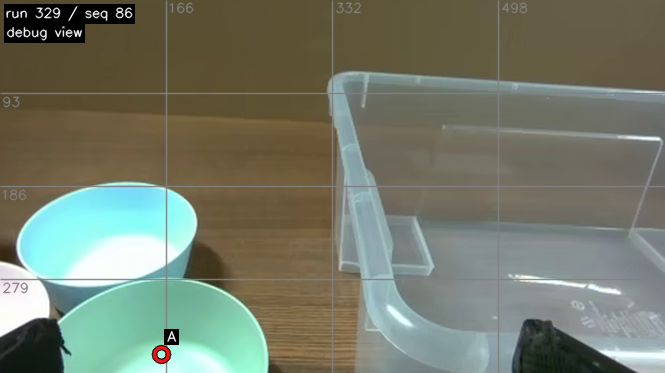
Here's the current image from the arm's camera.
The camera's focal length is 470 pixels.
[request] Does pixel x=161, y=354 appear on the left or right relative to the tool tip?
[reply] Left
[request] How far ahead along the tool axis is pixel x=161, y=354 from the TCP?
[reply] 138 millimetres
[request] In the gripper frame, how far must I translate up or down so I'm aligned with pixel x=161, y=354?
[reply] 152 millimetres down
